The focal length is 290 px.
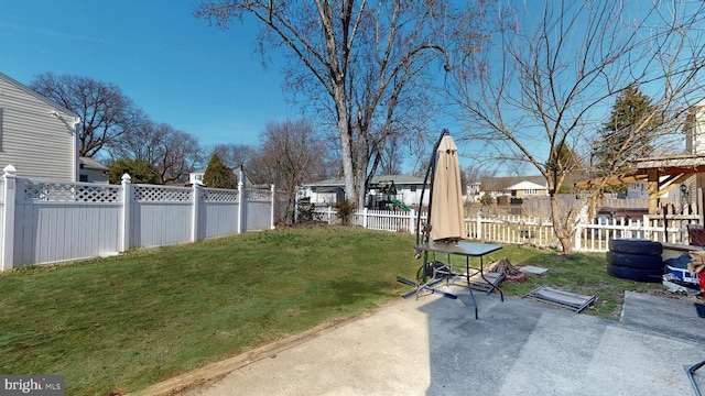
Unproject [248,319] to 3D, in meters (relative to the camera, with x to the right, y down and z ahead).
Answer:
(-1.12, 1.31, 3.15)

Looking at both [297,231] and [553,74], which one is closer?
[553,74]

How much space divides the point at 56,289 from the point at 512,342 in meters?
5.74

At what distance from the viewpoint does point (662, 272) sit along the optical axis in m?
4.66

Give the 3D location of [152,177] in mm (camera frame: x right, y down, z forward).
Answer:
(-16428, -1675, 24094)

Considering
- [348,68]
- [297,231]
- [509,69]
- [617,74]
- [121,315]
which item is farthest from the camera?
[348,68]

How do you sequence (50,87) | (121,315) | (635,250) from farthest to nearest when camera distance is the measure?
1. (50,87)
2. (635,250)
3. (121,315)

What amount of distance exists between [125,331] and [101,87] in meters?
35.3

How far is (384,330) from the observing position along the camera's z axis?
2.89 metres

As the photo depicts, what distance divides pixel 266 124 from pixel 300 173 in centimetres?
399

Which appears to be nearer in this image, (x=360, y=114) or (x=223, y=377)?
(x=223, y=377)

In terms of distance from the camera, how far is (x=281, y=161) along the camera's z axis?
1405cm

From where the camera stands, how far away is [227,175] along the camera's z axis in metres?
20.8

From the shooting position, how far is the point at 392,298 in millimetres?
3947

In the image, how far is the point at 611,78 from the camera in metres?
5.90

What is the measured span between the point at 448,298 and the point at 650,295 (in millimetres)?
2780

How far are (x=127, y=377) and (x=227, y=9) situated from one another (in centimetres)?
1254

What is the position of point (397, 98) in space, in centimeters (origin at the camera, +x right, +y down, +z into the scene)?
(219, -489, 1438)

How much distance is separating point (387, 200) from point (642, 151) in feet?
45.9

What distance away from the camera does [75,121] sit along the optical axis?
12.1 m

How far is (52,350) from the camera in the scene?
245 centimetres

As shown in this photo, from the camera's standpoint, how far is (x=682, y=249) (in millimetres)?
4594

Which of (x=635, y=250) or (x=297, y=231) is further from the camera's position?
(x=297, y=231)
